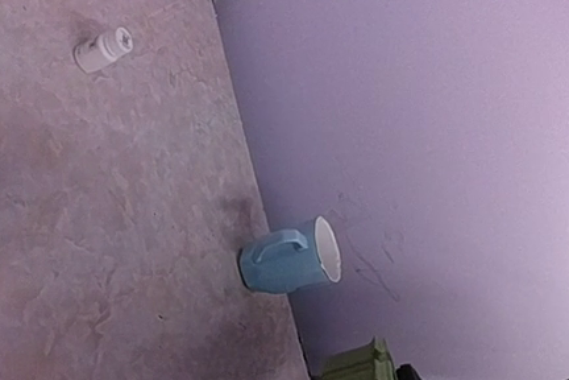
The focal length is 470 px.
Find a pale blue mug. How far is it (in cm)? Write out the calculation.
Pixel: (290, 260)
Edges: (243, 277), (338, 245)
Apparent span = sqrt((338 - 243)**2 + (277 - 245)**2) = 100 px
True span ~ 12.6 cm
Depth = focal length * true span / apparent span = 470 * 12.6 / 100 = 59.2 cm
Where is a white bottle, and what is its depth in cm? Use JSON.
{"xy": [94, 56], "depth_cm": 37.3}
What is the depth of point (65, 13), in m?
0.369
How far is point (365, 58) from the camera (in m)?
0.715
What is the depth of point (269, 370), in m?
0.588
